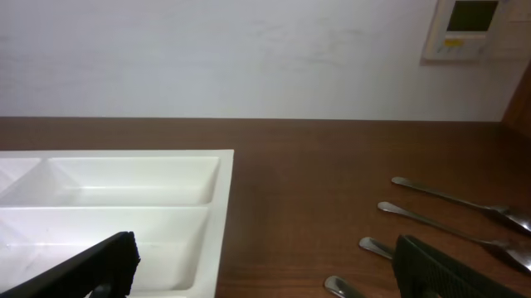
Tell me whether the metal spoon at (x=509, y=252) is above or below the gripper axis in the wrist view, and how far. 0.154 m down
What's the left-right separation from the fingertips to the metal spoon at (x=509, y=252)? 0.269 m to the right
Along the approach direction, how far is the metal spoon at (x=509, y=252) past the fingertips? 0.149 m
